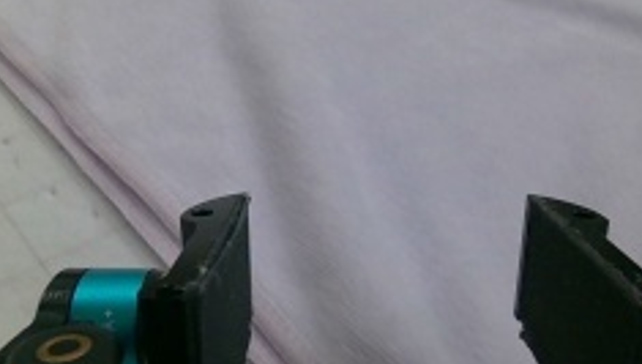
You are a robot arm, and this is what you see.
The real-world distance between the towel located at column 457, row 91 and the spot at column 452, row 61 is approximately 2.1cm.
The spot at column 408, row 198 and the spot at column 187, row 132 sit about 7.3cm from each other.
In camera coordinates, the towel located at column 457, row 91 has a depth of 23.6cm.
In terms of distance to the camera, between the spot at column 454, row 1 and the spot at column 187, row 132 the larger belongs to the spot at column 454, row 1.
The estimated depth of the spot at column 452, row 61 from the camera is 25.2cm.
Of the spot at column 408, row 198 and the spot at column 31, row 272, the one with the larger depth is the spot at column 408, row 198.
